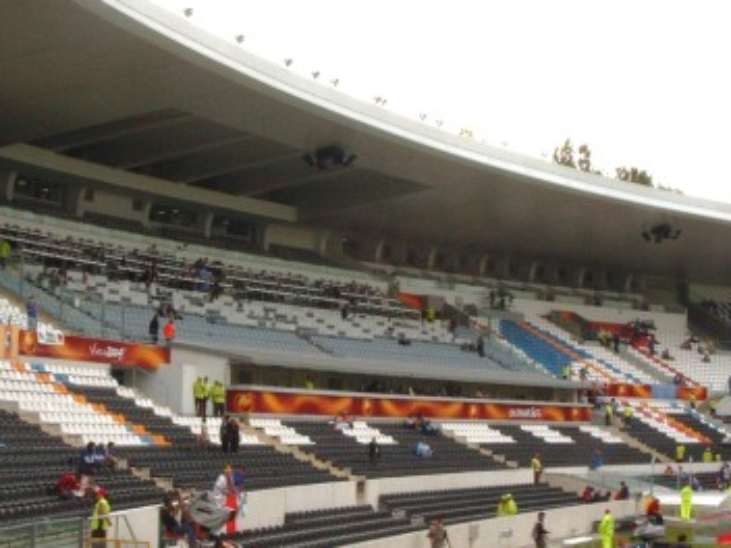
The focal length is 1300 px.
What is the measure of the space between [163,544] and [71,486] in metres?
2.09

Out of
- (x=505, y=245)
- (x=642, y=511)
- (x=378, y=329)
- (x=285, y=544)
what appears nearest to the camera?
(x=285, y=544)

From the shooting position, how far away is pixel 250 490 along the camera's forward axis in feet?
91.8

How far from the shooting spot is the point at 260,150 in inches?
1766

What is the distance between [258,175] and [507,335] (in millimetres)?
15445

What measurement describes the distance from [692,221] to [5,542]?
1792 inches

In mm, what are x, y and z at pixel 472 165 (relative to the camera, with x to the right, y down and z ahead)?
(3747, -3818, 45867)

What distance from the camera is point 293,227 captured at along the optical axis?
2173 inches

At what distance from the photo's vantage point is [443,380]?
48488mm

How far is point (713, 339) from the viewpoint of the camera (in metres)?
72.0

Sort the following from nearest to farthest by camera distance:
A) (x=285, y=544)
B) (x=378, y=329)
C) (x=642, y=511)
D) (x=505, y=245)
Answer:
1. (x=285, y=544)
2. (x=642, y=511)
3. (x=378, y=329)
4. (x=505, y=245)

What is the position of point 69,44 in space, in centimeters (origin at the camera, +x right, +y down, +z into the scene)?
(-719, -557, 3172)

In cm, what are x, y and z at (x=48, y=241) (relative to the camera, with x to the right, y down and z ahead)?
(-984, -100, 4037)

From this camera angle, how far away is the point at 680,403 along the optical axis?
61.1 meters

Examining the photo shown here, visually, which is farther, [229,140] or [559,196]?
[559,196]

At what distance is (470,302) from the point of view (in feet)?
197

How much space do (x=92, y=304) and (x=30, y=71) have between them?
263 inches

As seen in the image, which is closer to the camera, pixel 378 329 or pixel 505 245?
pixel 378 329

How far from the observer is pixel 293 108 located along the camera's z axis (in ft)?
129

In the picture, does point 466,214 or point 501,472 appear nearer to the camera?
point 501,472

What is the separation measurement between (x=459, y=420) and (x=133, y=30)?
2145cm

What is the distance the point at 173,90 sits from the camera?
36454 mm

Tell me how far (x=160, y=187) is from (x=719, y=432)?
27327 millimetres
